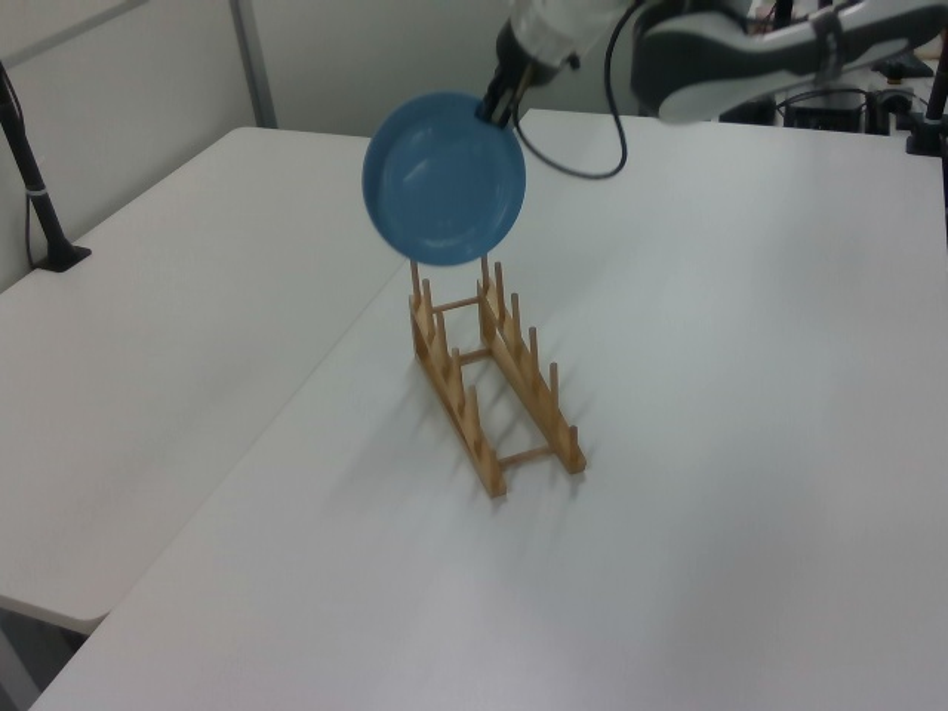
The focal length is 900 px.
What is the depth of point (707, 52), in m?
0.754
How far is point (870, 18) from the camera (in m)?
0.738
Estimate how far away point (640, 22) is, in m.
0.798
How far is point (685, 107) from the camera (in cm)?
78.4
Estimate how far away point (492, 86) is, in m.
0.975
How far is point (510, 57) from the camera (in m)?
0.899
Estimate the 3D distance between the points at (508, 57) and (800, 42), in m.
0.283
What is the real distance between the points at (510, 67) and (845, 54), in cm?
31.6
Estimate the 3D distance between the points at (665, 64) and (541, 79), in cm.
17.8
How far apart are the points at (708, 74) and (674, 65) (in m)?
0.029
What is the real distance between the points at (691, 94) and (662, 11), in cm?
7.7
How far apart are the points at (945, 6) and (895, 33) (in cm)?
4.2
